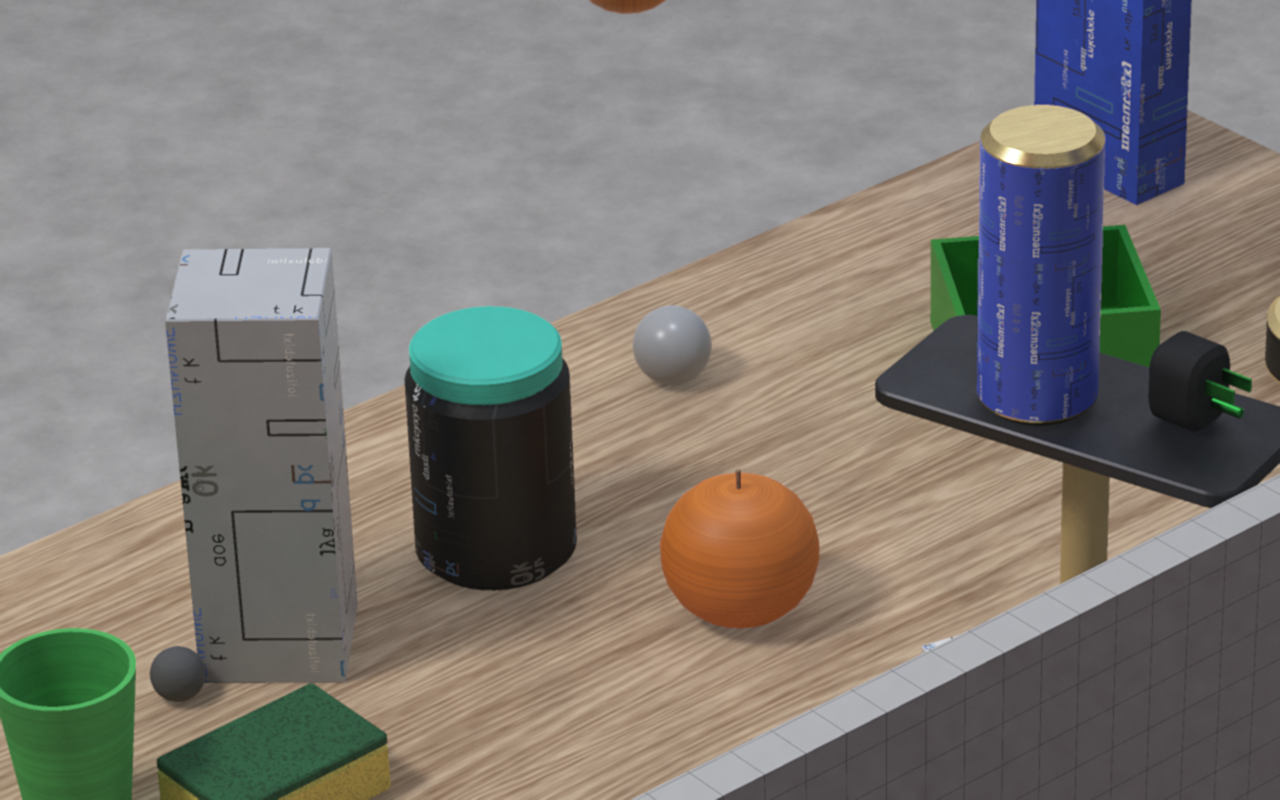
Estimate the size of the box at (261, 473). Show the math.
True span ≈ 21.6 cm
Edge pixels: (245, 249), (277, 682)
Apparent span = √((277 − 245)² + (682 − 249)²) = 434 px
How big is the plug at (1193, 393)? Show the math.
True span ≈ 3.9 cm
Edge pixels: (1181, 426), (1214, 342)
Apparent span = √((1214 − 1181)² + (426 − 342)²) = 90 px
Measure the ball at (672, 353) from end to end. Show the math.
True span ≈ 4.2 cm
Edge pixels: (672, 306), (672, 384)
Apparent span = 384 − 306 = 78 px
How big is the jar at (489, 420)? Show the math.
True span ≈ 14.2 cm
Edge pixels: (482, 306), (500, 589)
Apparent span = √((500 − 482)² + (589 − 306)²) = 284 px
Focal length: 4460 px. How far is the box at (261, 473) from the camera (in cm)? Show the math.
Depth = focal length × true span ÷ apparent span = 4460 × 21.6 ÷ 434 = 222.0 cm
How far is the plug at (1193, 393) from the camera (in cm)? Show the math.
Depth = focal length × true span ÷ apparent span = 4460 × 3.9 ÷ 90 = 193.3 cm
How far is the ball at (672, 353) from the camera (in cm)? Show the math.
Depth = focal length × true span ÷ apparent span = 4460 × 4.2 ÷ 78 = 240.2 cm
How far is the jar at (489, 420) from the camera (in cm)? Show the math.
Depth = focal length × true span ÷ apparent span = 4460 × 14.2 ÷ 284 = 223.0 cm
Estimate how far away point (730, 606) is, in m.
2.172
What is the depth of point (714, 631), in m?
2.204
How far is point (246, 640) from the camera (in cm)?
216.4
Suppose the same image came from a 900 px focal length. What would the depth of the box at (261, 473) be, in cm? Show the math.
Depth = focal length × true span ÷ apparent span = 900 × 21.6 ÷ 434 = 44.8 cm
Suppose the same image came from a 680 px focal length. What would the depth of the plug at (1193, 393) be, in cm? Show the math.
Depth = focal length × true span ÷ apparent span = 680 × 3.9 ÷ 90 = 29.5 cm
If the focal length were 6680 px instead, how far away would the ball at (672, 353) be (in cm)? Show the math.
Depth = focal length × true span ÷ apparent span = 6680 × 4.2 ÷ 78 = 359.7 cm
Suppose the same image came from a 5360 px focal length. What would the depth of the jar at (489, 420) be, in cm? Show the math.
Depth = focal length × true span ÷ apparent span = 5360 × 14.2 ÷ 284 = 268.0 cm
